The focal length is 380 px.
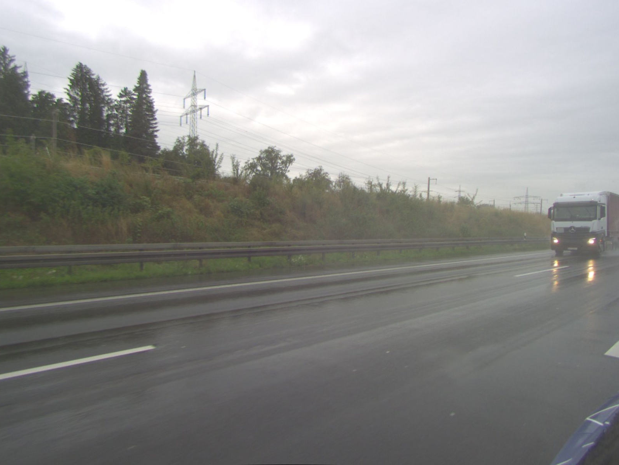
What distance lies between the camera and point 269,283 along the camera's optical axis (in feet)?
32.7

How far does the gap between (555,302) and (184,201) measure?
14.8 meters

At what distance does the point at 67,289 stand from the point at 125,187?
8292 mm

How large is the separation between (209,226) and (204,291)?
9.53 m

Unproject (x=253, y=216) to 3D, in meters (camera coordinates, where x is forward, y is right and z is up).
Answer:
(20.73, -3.01, 0.85)

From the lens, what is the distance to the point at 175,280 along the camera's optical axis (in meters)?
11.6

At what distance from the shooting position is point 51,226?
12720mm

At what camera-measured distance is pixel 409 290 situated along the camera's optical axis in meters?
8.96

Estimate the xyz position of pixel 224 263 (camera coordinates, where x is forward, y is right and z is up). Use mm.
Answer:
(13683, -3059, -1062)

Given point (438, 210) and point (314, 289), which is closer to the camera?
point (314, 289)

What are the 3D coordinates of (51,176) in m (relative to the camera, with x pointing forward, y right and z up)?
(13.78, -9.58, 1.99)

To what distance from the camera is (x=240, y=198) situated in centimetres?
2050

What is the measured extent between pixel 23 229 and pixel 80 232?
1728mm

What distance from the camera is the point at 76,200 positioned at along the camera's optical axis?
14014 millimetres

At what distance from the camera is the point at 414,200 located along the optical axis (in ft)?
113

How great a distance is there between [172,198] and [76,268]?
723cm

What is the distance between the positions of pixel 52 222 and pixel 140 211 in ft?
11.4

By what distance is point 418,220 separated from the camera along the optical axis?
1158 inches

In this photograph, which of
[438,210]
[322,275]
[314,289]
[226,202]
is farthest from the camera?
[438,210]

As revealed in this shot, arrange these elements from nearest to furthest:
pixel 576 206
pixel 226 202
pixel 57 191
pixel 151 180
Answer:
pixel 57 191 → pixel 151 180 → pixel 226 202 → pixel 576 206

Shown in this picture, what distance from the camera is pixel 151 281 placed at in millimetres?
11226

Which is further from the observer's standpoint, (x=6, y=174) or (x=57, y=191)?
(x=57, y=191)

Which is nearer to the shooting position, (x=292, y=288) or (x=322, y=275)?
(x=292, y=288)
